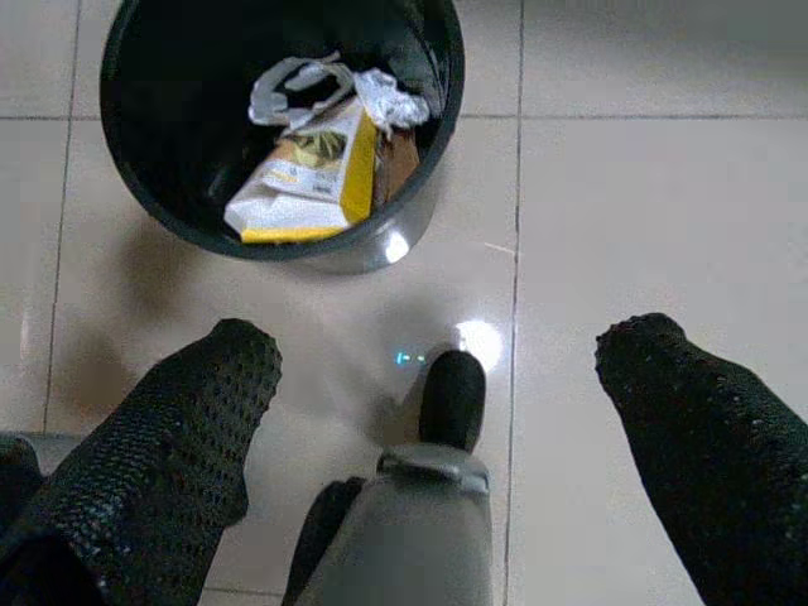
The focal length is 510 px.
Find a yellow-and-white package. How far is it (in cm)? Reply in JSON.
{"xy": [309, 190], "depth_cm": 42.5}
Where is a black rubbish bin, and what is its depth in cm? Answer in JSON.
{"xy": [183, 59], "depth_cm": 42.1}
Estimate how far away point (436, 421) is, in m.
0.552
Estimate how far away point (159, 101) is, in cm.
40.9
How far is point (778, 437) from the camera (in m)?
0.061
